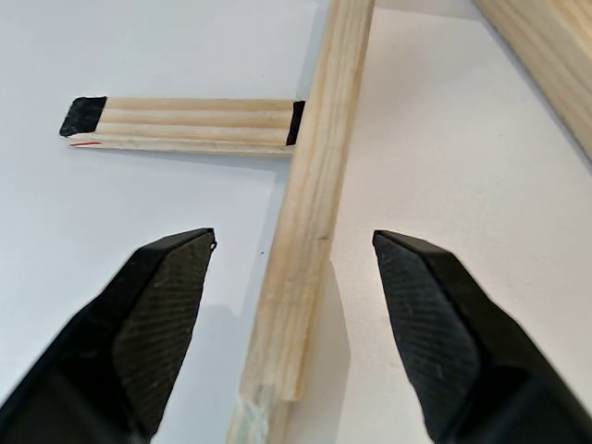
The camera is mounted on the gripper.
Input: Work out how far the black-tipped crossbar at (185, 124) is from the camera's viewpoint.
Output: 5.6 inches
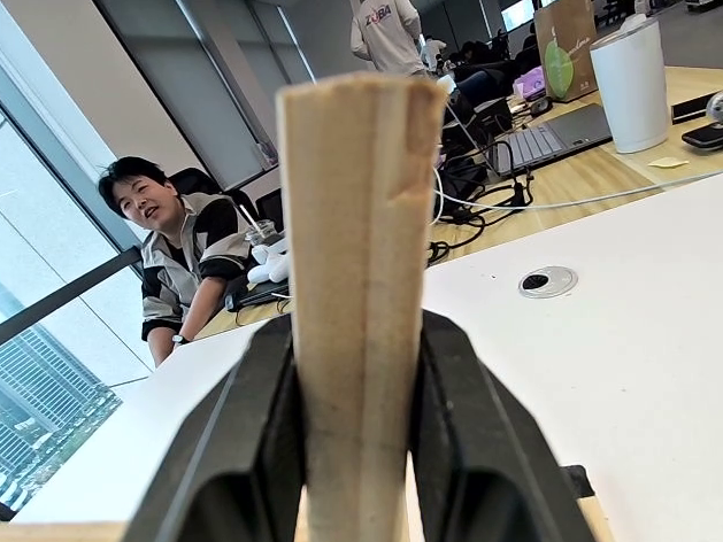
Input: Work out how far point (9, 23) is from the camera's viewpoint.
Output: 52.8 inches
